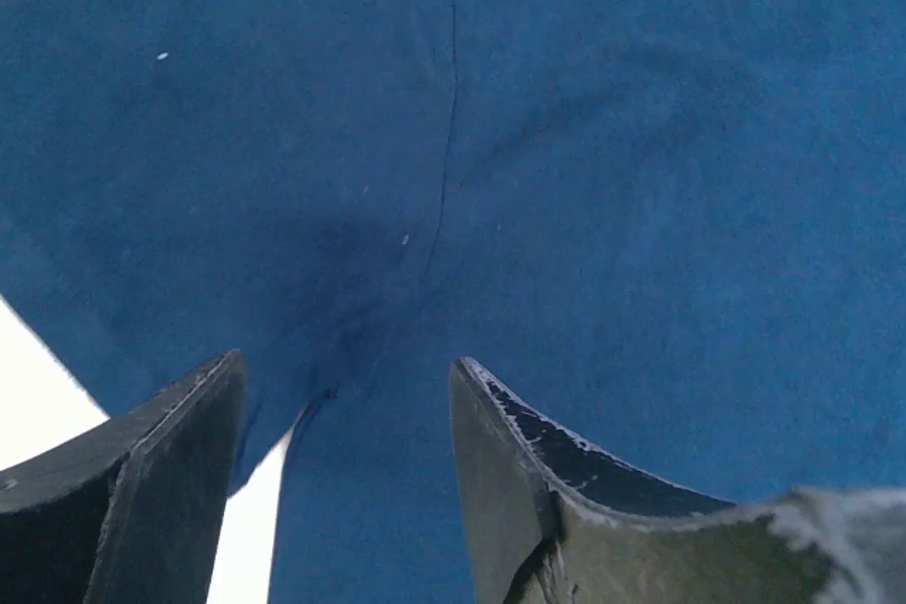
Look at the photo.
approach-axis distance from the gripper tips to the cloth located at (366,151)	8.2 cm
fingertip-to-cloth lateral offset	Right: 0.4 cm
